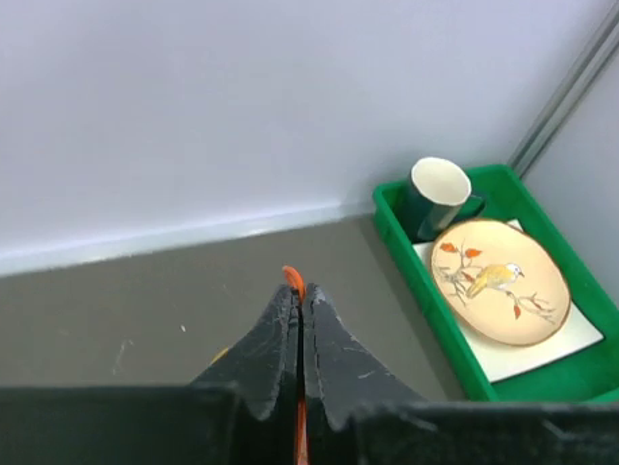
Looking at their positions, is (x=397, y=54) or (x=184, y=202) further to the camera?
(x=184, y=202)

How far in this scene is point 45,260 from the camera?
660 mm

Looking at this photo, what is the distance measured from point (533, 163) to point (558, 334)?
299 mm

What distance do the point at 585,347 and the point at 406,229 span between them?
0.286m

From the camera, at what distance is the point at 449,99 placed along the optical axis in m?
0.708

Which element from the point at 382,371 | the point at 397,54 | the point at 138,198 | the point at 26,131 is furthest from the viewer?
the point at 138,198

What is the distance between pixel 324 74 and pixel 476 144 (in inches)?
12.99

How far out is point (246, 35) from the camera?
52.3 cm

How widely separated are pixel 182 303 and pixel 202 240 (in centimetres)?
10.3

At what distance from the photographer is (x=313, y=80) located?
0.601 metres

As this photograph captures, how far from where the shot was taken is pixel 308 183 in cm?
74.9

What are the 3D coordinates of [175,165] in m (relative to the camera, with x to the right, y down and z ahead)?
(-0.161, -0.081, 0.630)

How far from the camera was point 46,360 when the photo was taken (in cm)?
58.8

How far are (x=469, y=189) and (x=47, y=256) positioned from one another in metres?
0.562

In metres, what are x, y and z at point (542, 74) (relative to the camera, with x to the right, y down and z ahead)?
(0.325, -0.220, 0.734)

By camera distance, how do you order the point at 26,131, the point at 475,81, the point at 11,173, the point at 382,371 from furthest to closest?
1. the point at 475,81
2. the point at 11,173
3. the point at 26,131
4. the point at 382,371

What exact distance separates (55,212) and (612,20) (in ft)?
2.429

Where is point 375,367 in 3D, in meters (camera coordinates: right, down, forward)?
(0.011, 0.023, 0.089)

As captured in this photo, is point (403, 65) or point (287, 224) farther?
point (287, 224)

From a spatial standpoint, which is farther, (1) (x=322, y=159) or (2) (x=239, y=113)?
(1) (x=322, y=159)

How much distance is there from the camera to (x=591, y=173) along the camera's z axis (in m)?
0.776

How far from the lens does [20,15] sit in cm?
43.1

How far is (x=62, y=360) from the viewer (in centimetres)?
59.1
